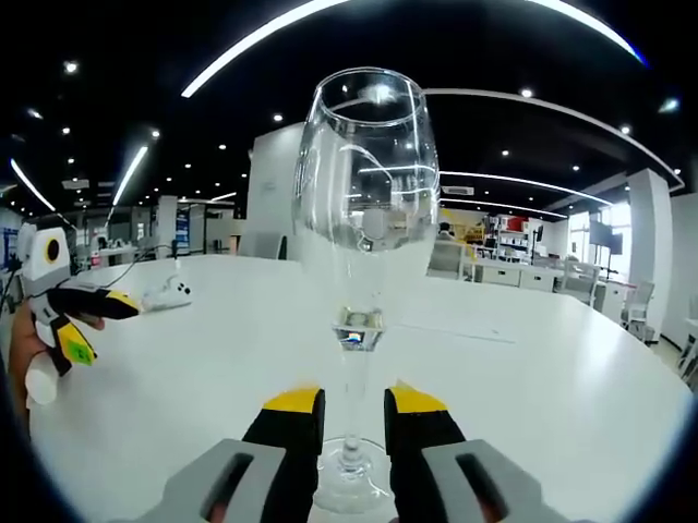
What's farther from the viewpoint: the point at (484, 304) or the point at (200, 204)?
the point at (200, 204)
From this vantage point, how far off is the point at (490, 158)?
3481 millimetres
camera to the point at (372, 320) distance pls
89 millimetres
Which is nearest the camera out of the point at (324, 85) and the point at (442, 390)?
the point at (324, 85)
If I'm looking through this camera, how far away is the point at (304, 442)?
61 millimetres
